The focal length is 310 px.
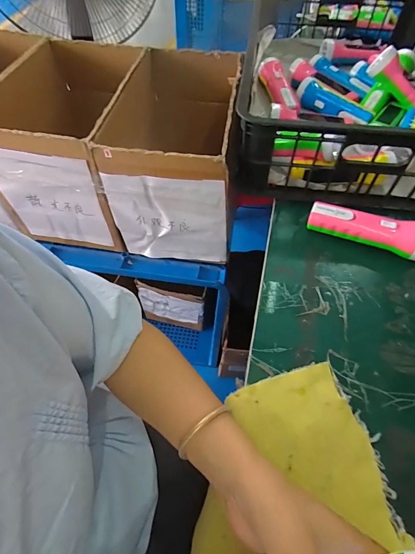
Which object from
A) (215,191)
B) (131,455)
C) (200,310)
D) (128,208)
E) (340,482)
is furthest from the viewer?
(200,310)

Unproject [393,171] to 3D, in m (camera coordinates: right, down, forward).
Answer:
(0.270, -0.153, 0.437)

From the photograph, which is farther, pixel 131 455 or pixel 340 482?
pixel 131 455

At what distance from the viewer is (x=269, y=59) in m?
0.65

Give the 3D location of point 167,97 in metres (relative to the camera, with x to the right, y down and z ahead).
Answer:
(-0.096, -0.428, 0.726)

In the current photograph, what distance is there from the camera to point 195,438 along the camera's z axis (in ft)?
0.88

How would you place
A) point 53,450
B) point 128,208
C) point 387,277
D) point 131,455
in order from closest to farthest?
point 53,450 → point 131,455 → point 387,277 → point 128,208

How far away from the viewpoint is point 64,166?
49.8 centimetres

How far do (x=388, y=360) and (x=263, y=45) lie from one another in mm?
730

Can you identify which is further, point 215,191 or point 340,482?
point 215,191

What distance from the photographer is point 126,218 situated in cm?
58.5

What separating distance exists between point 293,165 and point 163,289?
59.1 cm

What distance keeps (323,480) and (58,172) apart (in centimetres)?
55.4

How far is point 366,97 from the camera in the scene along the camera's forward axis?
1.969 ft

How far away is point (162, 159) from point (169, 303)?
0.61 m

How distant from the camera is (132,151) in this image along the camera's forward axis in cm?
45.7

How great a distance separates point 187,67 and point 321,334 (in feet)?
2.05

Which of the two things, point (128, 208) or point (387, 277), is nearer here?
point (387, 277)

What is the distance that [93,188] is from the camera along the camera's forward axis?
0.52 metres

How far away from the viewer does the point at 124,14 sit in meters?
0.74

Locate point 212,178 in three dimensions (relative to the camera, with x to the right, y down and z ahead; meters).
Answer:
(0.007, -0.151, 0.470)

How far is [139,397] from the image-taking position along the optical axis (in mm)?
317

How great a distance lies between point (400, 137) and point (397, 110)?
28.2 cm
